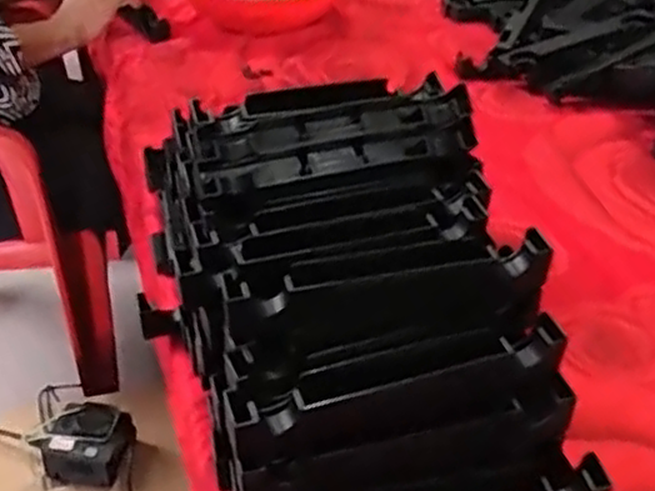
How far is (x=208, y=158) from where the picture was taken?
0.549m

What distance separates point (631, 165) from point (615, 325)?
288mm

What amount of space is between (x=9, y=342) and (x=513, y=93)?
3.205 feet

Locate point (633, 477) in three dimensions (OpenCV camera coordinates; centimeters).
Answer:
(19.9, 15.1, 53.3)

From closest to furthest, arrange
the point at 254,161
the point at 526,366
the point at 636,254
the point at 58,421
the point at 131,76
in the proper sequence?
the point at 526,366 < the point at 254,161 < the point at 636,254 < the point at 58,421 < the point at 131,76

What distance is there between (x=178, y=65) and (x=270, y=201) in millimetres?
549

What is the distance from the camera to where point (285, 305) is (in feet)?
1.525

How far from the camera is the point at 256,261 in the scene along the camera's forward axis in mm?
476

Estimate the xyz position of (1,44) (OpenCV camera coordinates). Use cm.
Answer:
(-36.7, -22.7, 88.9)

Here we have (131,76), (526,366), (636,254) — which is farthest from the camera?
(131,76)

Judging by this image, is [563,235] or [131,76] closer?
[563,235]

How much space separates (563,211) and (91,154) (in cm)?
71.1

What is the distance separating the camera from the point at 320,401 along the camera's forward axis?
0.431 m

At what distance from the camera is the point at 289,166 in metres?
0.554

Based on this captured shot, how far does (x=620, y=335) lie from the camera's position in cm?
64.4

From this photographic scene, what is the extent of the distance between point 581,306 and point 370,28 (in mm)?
728

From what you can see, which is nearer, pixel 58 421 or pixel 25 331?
pixel 58 421

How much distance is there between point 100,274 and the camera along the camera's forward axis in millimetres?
1049

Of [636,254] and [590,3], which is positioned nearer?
[636,254]

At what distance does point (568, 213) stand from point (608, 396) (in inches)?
9.39

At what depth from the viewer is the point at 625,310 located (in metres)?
0.669

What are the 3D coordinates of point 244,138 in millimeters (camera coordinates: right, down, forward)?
(-58, -76, 559)

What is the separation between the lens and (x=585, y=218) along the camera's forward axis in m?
0.770
